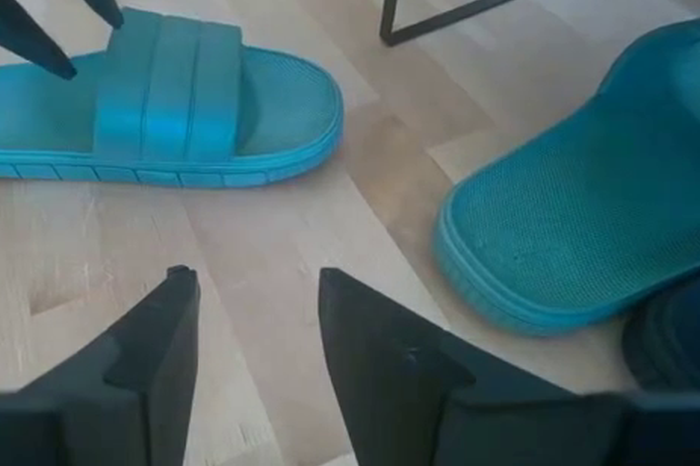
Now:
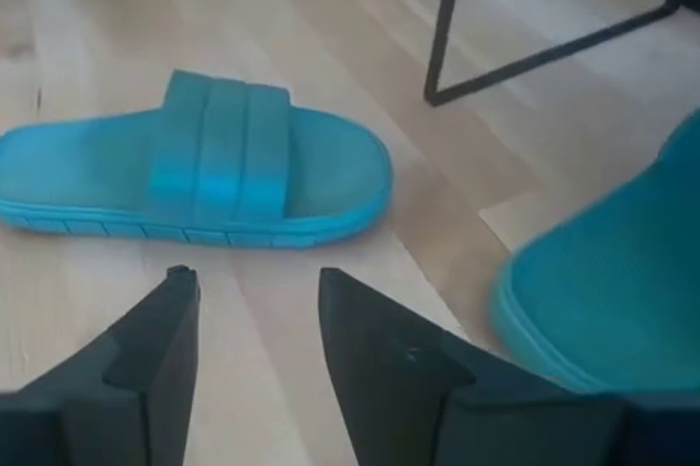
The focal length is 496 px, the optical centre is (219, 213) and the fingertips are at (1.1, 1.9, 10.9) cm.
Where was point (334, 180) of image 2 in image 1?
[286, 118]
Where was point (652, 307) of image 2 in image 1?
[584, 236]
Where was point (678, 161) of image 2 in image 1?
[619, 93]
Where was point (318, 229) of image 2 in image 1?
[269, 167]
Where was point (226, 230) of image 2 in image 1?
[177, 170]
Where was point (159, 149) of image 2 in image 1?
[107, 90]
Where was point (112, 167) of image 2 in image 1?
[61, 109]
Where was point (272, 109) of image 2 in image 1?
[224, 48]
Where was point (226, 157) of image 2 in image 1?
[175, 97]
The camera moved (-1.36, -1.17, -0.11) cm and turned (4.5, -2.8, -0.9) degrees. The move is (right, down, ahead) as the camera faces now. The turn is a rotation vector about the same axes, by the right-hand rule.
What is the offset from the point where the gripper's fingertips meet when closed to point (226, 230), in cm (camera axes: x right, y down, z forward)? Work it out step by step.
In image 1: (177, 170)
Lens distortion: small
With the camera's turn undone = (177, 170) rotated by (-4.5, 2.8, 0.9) degrees = (202, 209)
Parallax in x = 202 - 226 = -24 px
Pixels from centre = 202 - 219 = -17 px
Depth = (focal length * move right - pixels from centre * move ahead) / parallax = (496 * (-1.36) - (-17) * (-0.11)) / (-24) = (-674.56 - 1.87) / (-24) = -676.43 / (-24) = 28.2 cm
Right of the camera = (x - centre x) * depth / focal length = (226 - 219) * 28.2 / 496 = 0.4 cm
Down from the camera = (y - centre y) * depth / focal length = (230 - 213) * 28.2 / 496 = 1.0 cm
Offset = (right, down, depth) - fingertips = (0.4, 1.0, 28.2) - (1.1, 1.9, 10.9) = (-0.7, -0.9, 17.3) cm
Between the fingers? no
